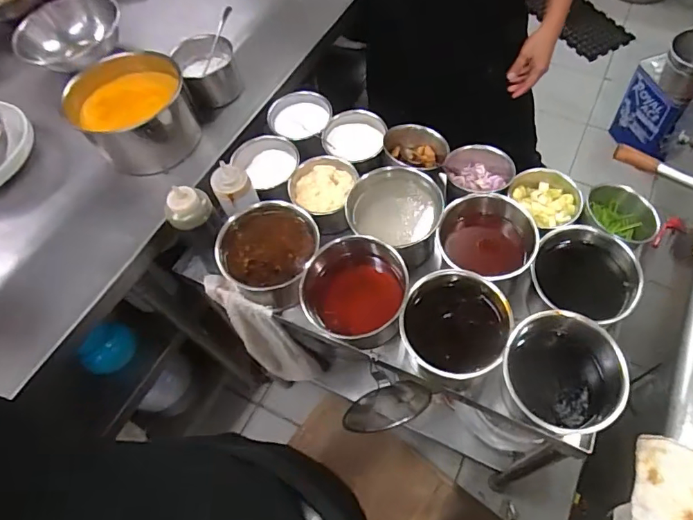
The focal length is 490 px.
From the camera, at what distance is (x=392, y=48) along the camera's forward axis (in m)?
1.51

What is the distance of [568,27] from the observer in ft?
6.72

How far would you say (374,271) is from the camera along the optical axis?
32.25 inches

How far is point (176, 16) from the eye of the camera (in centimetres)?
125.9

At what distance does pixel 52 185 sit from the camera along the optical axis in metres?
0.94

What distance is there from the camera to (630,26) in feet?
6.27

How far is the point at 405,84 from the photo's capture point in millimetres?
1609

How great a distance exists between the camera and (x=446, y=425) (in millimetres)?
1296

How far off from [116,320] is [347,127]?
0.61m

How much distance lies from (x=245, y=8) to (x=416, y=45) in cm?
55.9

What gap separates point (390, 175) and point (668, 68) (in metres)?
1.16

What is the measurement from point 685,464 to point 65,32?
1334mm

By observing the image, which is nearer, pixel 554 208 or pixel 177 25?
pixel 554 208

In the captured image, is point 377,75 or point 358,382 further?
point 377,75

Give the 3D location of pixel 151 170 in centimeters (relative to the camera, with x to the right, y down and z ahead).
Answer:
(-34.3, -16.4, 91.9)

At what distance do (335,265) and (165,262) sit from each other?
1.404 feet

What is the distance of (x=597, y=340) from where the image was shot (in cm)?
67.8

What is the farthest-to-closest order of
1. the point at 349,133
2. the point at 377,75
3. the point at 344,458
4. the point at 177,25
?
the point at 377,75
the point at 344,458
the point at 177,25
the point at 349,133

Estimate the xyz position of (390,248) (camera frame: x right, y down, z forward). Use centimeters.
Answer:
(6.8, -1.9, 74.3)

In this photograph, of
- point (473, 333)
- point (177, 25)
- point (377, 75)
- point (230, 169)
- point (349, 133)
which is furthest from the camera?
point (377, 75)

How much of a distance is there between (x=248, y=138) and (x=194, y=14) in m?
0.55

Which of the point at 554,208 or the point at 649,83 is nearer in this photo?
the point at 554,208

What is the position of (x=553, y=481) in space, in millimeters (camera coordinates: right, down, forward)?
(580, 612, 1379)
